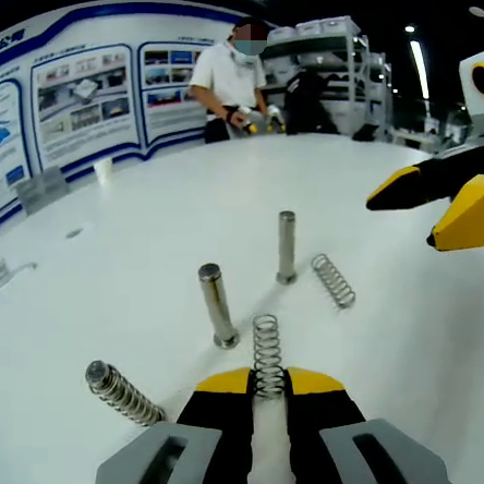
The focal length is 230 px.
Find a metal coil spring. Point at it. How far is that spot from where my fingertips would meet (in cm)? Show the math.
Where the fingertips would meet: at (269, 367), depth ≈ 11.6 cm
Metal coil spring: at (265, 325), depth ≈ 15.2 cm
Forward = object depth - fingertip depth = 15.2 - 11.6 = 3.6 cm
Right of the fingertips ≈ -0.2 cm
Down from the fingertips ≈ -1.4 cm
Total distance = √(forward² + right² + down²) = √(3.6² + (-0.2)² + (-1.4)²) = 3.9 cm
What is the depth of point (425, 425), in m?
0.08
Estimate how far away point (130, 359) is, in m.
0.13
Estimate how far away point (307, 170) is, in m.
0.49
